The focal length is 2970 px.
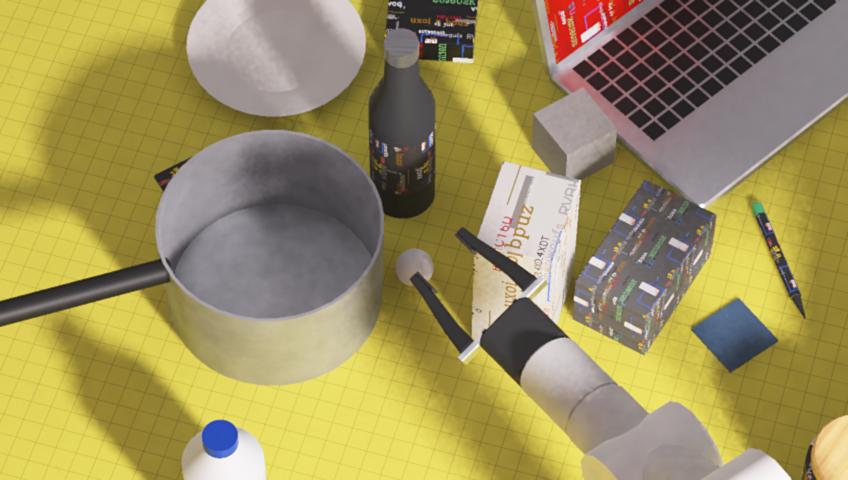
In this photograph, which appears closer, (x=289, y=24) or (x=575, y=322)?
(x=575, y=322)

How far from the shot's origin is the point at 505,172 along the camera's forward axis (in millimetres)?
2568

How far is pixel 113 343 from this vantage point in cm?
265.6

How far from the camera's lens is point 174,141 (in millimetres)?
2776

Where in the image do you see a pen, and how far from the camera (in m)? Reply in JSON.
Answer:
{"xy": [778, 256], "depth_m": 2.695}

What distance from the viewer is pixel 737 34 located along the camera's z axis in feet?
9.28

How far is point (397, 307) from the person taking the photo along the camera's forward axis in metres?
2.68

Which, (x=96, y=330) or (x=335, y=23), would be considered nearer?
(x=96, y=330)

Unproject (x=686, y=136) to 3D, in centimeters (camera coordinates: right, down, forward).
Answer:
(24.5, -9.6, 276.5)

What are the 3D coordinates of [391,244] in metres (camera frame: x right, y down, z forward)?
(-0.030, 0.004, 2.714)

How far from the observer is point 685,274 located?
264.7cm

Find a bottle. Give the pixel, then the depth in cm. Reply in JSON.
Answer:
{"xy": [402, 130], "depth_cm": 261.2}

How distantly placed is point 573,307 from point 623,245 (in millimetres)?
83

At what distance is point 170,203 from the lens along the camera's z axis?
2.62 metres

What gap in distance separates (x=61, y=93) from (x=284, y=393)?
1.290 feet

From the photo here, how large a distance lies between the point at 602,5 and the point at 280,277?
409mm

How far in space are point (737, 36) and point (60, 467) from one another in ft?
2.52

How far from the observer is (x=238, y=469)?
245.3 centimetres
